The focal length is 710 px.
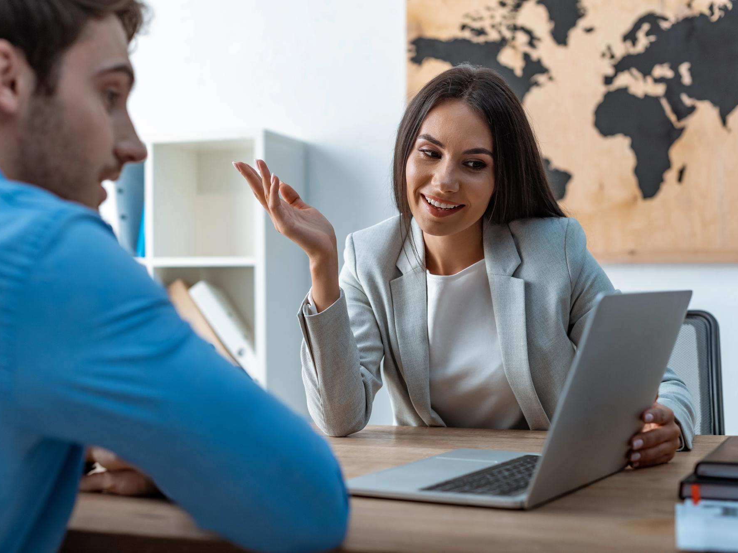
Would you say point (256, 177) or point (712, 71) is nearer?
point (256, 177)

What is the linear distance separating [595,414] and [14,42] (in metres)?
0.69

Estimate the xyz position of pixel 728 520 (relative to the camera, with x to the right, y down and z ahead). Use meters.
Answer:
(0.32, 0.22, 0.65)

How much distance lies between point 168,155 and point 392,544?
229 cm

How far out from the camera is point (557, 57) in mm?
2524

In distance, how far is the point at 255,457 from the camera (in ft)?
1.78

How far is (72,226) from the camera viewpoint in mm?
517

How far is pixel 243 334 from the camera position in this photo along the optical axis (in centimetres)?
262

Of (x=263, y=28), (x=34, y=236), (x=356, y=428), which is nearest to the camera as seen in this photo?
(x=34, y=236)

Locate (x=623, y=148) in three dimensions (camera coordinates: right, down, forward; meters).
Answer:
(0.87, -0.44, 2.45)

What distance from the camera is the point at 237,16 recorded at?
2875 mm

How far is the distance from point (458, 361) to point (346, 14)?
5.60 ft

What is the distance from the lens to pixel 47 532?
1.97 ft

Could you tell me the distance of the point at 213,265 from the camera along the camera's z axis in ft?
8.38

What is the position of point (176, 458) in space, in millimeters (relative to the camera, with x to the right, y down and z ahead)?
(-142, 134, 524)

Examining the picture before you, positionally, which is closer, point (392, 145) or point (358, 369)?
point (358, 369)

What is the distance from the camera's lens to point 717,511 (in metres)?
0.70

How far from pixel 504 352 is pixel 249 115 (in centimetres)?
180

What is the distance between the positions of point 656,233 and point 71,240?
88.5 inches

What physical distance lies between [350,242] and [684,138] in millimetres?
1360

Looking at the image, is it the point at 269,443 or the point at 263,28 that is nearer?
the point at 269,443

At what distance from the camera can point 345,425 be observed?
4.26 feet

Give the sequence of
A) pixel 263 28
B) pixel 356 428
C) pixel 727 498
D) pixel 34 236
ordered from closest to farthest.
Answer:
pixel 34 236 < pixel 727 498 < pixel 356 428 < pixel 263 28
